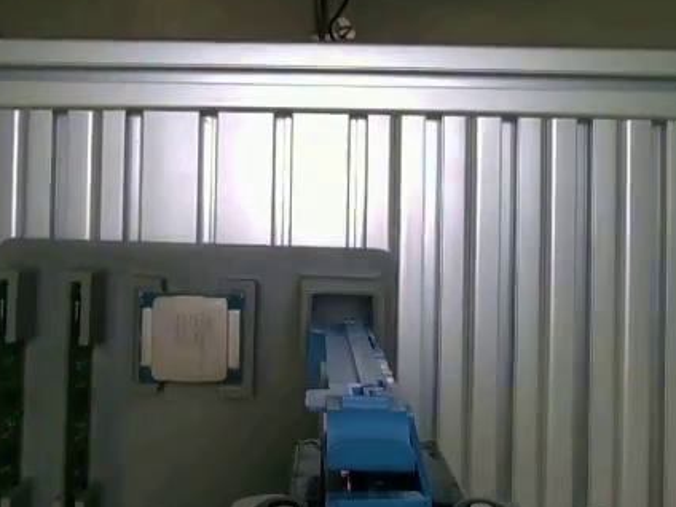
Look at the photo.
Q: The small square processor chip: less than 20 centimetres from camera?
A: No.
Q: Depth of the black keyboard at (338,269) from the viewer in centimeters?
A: Not in frame.
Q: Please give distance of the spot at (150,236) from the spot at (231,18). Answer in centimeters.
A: 93.4 centimetres.
